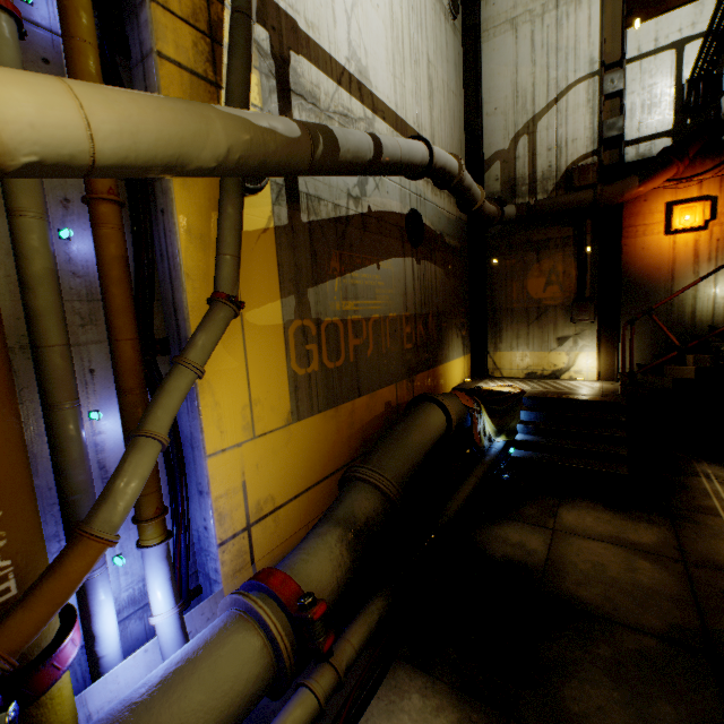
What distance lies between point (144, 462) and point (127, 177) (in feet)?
6.89

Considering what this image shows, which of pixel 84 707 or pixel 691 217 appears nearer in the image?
pixel 84 707

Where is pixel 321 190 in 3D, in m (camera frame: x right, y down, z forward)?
(-0.61, -2.60, 5.48)

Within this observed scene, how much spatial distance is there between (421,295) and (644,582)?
623 centimetres

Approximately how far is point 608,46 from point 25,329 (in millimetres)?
12943

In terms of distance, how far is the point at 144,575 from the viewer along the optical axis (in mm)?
3877

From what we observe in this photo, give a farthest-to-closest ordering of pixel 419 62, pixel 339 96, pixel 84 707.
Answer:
pixel 419 62
pixel 339 96
pixel 84 707

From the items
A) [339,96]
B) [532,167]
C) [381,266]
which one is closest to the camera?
[339,96]

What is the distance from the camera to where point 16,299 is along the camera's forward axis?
3.00 m

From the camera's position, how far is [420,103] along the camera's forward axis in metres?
8.27

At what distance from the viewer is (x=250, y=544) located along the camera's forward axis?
4484 mm

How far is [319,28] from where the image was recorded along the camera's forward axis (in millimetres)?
5379

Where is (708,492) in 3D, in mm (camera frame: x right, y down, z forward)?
(5953, 2243, 6215)

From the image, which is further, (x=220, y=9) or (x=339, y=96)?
(x=339, y=96)

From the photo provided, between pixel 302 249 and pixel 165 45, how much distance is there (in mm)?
2446

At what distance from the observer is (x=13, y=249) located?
2.78 meters

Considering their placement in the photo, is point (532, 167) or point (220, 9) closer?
point (220, 9)

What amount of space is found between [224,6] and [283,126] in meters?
2.24

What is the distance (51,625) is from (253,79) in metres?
5.78

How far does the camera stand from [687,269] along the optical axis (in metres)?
8.68

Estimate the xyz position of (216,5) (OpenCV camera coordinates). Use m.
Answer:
(-1.60, -3.92, 3.97)

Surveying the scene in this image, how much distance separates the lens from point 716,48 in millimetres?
7059

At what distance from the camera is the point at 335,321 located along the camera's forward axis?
5812mm
